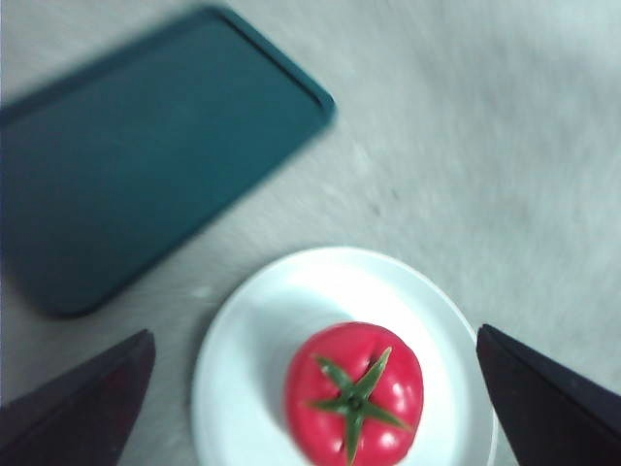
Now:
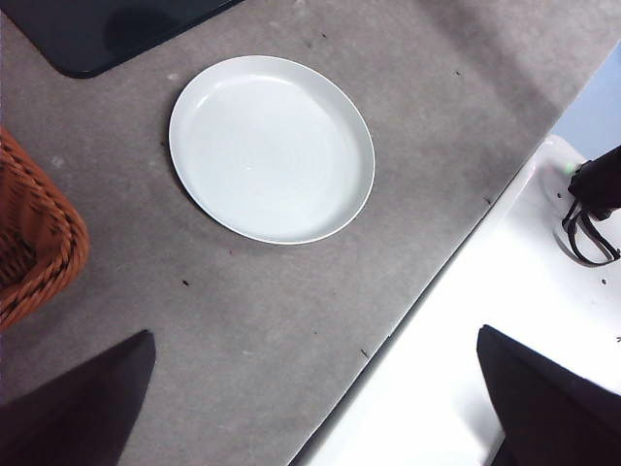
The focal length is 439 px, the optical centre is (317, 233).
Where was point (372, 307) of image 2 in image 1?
out of view
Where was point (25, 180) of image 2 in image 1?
out of view
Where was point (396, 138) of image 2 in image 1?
[511, 333]
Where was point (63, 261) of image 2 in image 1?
out of view
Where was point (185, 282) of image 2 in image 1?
out of view
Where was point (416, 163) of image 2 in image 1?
hidden
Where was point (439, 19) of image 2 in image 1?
[538, 146]
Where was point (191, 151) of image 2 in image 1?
[226, 415]
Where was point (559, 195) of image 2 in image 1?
out of view
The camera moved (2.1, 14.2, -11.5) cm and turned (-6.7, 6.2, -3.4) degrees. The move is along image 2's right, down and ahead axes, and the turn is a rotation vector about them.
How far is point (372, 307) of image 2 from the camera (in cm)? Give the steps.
Match in image 1: out of view, so can't triangulate
Estimated depth ≈ 39.3 cm
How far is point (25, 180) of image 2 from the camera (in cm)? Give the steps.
Match in image 1: out of view, so can't triangulate
Estimated depth ≈ 27.4 cm
